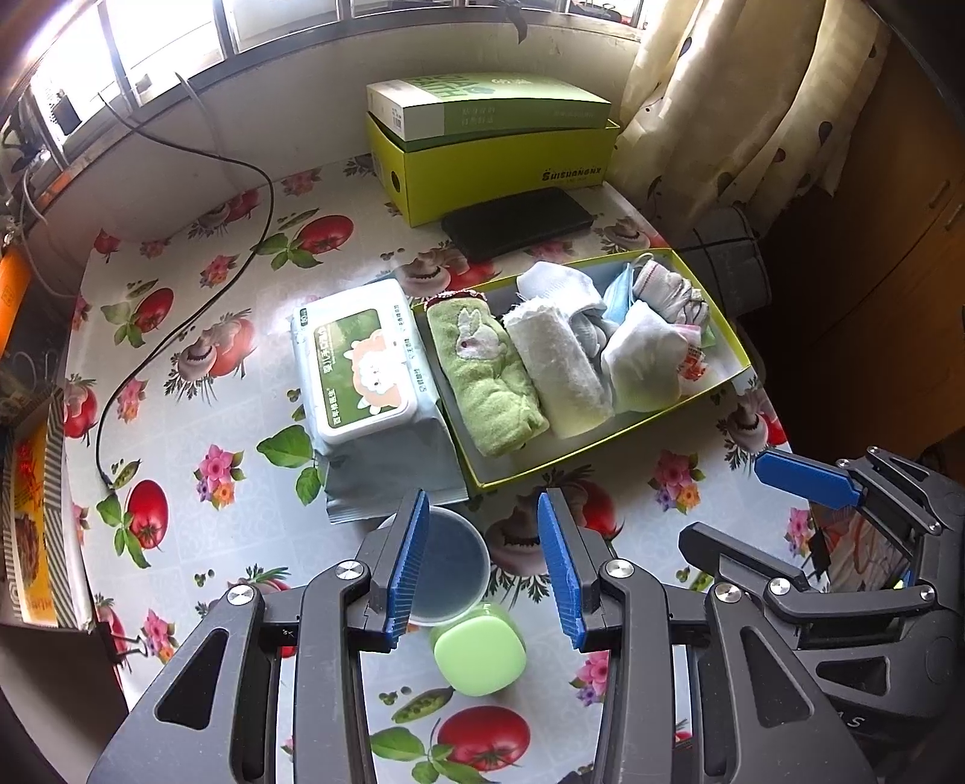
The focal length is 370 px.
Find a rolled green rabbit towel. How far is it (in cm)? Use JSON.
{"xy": [485, 371], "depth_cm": 24.0}
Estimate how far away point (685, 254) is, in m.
0.579
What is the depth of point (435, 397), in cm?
23.0
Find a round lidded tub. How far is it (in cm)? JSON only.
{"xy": [449, 564], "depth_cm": 19.5}
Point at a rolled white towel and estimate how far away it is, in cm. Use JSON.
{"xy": [564, 368], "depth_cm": 25.2}
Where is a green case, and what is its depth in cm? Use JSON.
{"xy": [479, 649], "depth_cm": 17.4}
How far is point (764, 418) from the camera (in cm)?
30.0
